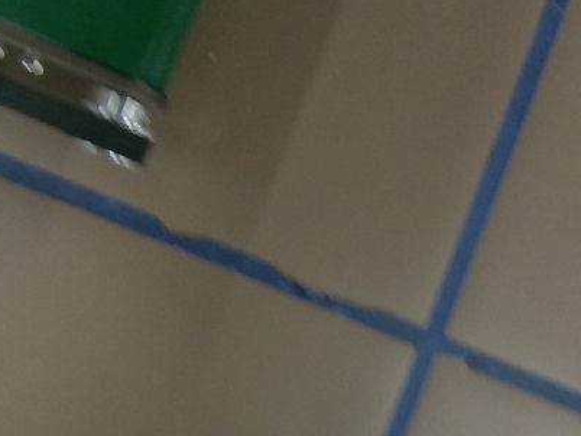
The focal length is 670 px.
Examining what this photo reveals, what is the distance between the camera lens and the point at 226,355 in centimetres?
31.1

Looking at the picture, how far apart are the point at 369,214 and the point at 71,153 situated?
139 millimetres

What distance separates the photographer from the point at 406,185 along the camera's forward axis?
31.3 cm

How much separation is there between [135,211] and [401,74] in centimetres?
13.8

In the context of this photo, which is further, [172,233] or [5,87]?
[172,233]

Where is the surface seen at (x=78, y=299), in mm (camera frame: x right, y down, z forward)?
(-97, 38, 308)

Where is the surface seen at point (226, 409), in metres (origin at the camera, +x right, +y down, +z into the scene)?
(-0.030, 0.090, 0.312)

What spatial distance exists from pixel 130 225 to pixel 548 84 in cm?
20.6

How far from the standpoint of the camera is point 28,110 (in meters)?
0.26

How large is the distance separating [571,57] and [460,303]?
0.420 feet

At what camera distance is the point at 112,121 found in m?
0.26

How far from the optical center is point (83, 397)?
309 mm

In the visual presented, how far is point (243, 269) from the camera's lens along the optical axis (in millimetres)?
310

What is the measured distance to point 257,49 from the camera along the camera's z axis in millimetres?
309

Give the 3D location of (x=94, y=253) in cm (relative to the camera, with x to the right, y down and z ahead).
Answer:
(-8.9, 1.6, 30.8)

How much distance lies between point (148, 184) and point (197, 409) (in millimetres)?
107

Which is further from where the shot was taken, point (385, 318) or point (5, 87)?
point (385, 318)

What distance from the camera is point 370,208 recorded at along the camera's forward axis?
31.3 cm

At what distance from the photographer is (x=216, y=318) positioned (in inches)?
12.23

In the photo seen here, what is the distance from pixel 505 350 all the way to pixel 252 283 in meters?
0.13
